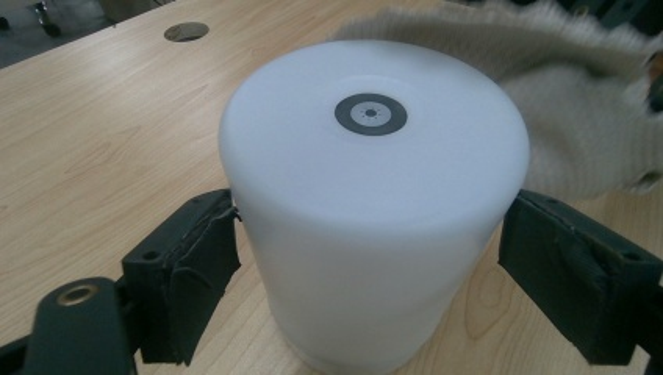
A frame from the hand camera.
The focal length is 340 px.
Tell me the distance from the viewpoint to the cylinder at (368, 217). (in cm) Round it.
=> Roughly 6 cm.
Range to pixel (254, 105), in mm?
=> Depth: 80 mm.
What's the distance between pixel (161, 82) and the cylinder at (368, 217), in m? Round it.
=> That's roughly 0.32 m.
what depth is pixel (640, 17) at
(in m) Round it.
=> Looks like 0.12 m.
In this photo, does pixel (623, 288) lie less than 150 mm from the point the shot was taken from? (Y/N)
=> Y
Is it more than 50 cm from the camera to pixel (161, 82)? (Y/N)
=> N
